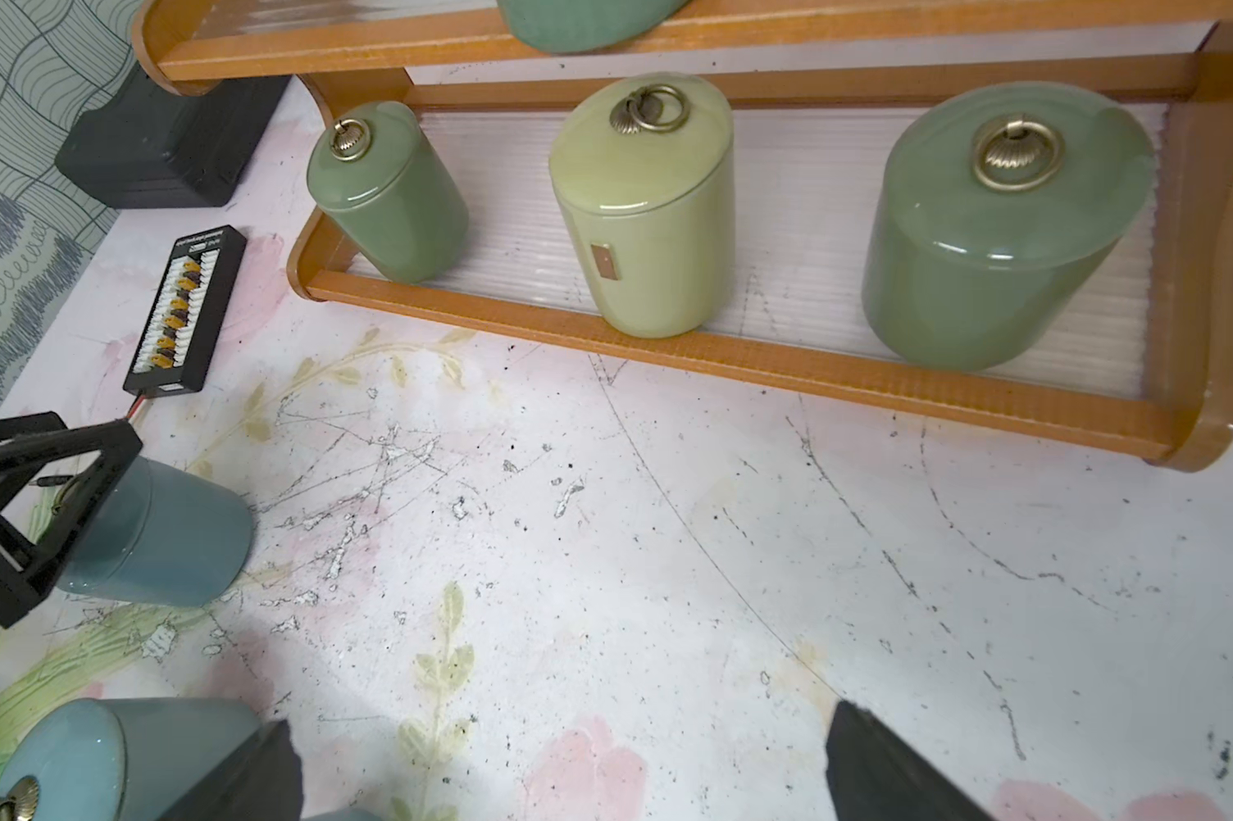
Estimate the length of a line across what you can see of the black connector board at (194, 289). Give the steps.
True size ~ 14.4 cm
Endpoints: (159, 396), (215, 230)
Size in the image = sqrt((215 - 159)**2 + (396 - 230)**2) = 175 px
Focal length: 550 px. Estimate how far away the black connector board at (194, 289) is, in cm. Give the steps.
Depth = focal length * true size / size in the image = 550 * 14.4 / 175 = 45.3 cm
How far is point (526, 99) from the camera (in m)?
0.400
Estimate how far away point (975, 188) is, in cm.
18.0
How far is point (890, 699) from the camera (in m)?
0.225
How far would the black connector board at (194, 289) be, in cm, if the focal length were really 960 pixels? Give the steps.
Depth = focal length * true size / size in the image = 960 * 14.4 / 175 = 79.0 cm
